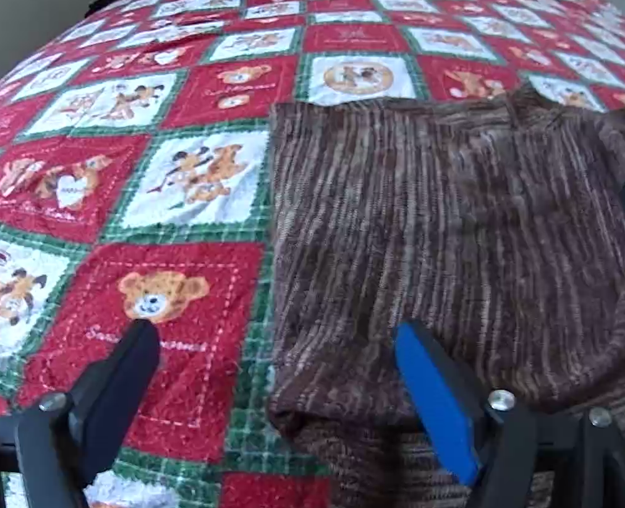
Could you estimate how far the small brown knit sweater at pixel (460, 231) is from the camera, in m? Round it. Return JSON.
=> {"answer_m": 0.15}
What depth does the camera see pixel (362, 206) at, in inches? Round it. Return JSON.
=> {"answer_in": 6}
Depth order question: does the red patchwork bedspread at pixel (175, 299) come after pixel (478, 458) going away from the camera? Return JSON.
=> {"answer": true}
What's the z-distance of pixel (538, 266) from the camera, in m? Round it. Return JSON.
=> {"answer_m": 0.14}
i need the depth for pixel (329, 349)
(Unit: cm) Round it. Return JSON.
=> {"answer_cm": 12}
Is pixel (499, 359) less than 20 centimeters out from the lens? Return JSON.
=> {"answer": true}
